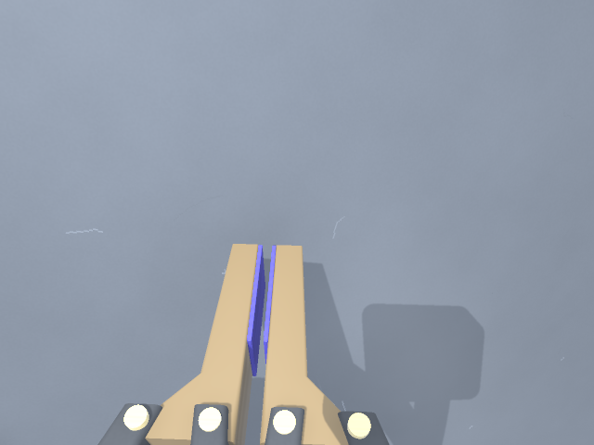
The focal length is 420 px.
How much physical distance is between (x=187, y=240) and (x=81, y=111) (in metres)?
0.048

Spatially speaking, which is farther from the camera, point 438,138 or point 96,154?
point 438,138

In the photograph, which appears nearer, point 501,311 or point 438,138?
point 438,138

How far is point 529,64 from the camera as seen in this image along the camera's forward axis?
0.447ft

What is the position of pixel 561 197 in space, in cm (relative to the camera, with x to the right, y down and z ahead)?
(10.4, -1.0, 16.4)

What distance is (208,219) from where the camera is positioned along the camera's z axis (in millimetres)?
132

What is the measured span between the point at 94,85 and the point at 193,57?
0.088 ft

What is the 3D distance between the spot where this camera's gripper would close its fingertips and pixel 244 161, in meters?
0.033

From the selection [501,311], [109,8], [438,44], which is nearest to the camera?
[109,8]

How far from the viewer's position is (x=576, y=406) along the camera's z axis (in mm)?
230

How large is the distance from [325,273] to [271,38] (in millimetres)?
81

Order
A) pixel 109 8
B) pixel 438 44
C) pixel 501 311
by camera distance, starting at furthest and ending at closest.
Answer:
pixel 501 311 → pixel 438 44 → pixel 109 8

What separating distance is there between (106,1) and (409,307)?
0.473 feet

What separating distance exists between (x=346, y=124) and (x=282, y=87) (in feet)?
0.077

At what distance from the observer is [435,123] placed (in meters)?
0.137

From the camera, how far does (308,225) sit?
0.142m

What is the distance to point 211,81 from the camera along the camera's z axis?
115 mm

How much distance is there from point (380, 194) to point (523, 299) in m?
0.092

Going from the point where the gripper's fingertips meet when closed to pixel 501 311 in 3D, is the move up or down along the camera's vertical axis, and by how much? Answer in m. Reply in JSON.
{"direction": "down", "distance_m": 0.025}

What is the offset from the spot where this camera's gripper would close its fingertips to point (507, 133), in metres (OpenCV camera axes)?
(0.082, -0.045, 0.018)

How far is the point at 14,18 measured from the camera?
9.9cm

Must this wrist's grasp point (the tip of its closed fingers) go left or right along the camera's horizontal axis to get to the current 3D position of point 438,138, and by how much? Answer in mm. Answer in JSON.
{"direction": "right", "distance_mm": 56}

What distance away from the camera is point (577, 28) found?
0.135 meters

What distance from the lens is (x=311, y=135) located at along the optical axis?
129 millimetres

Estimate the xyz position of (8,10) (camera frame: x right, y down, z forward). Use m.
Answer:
(-0.068, -0.050, 0.098)

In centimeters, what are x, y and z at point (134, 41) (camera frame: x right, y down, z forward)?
(-4.2, -4.7, 10.7)
